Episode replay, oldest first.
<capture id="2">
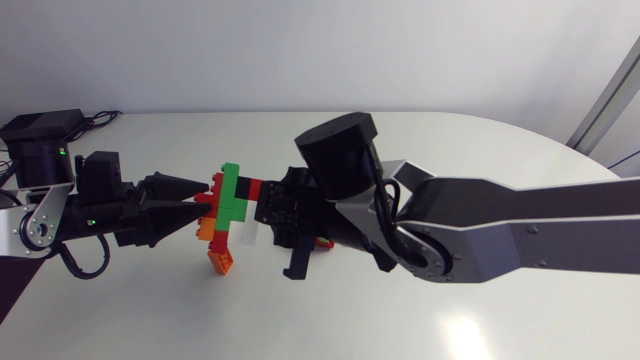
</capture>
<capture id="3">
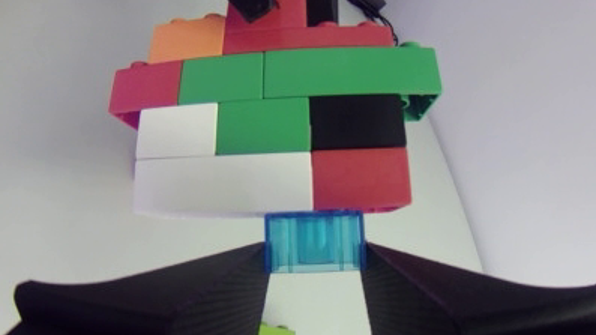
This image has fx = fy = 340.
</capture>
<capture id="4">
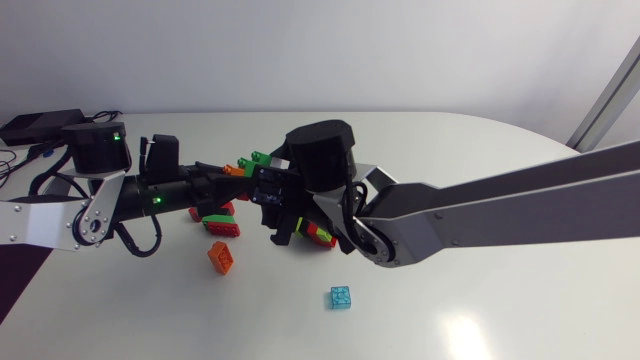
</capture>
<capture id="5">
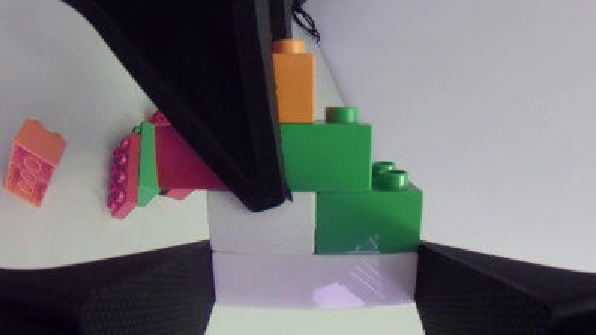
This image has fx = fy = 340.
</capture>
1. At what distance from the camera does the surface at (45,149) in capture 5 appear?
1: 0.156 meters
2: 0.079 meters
1
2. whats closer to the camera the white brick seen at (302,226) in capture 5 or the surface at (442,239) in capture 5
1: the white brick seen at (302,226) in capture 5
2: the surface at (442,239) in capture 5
1
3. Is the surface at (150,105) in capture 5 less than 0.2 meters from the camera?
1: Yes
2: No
2
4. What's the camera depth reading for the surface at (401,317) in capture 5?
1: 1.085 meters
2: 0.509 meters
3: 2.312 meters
2
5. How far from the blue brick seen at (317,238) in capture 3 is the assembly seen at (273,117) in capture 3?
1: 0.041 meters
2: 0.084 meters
1
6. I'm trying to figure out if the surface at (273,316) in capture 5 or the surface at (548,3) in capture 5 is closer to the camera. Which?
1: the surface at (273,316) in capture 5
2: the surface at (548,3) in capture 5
1
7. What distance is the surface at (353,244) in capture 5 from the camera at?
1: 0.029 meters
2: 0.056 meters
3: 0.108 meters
3
